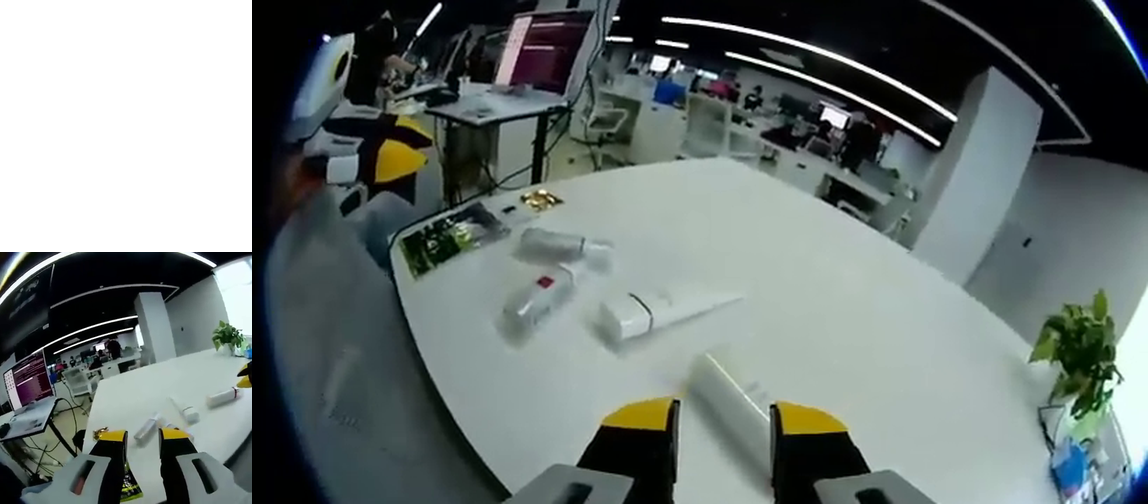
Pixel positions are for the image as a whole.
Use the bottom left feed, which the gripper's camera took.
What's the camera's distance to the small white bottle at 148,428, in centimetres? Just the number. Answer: 28.6
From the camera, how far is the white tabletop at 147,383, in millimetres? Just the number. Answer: 714
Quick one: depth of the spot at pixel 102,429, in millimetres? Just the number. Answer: 377
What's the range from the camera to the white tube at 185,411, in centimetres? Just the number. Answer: 29.5
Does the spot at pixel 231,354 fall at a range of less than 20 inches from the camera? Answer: No.
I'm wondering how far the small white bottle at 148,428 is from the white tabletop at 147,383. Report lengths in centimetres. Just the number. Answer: 44.7
